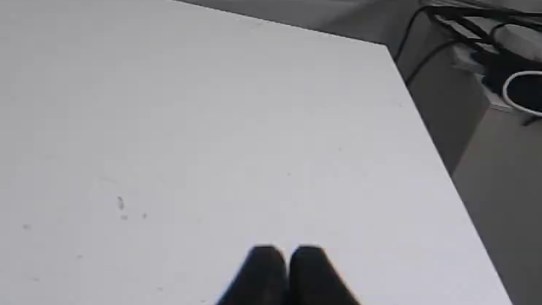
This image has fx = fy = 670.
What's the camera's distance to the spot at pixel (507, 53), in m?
About 1.221 m
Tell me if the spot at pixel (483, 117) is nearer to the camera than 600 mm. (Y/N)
N
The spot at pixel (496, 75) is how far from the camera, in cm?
About 116.0 cm
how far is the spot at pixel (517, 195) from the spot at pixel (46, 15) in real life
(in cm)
About 91.2 cm
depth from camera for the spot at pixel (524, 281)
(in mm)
About 1317 mm
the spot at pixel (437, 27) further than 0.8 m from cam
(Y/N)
Y
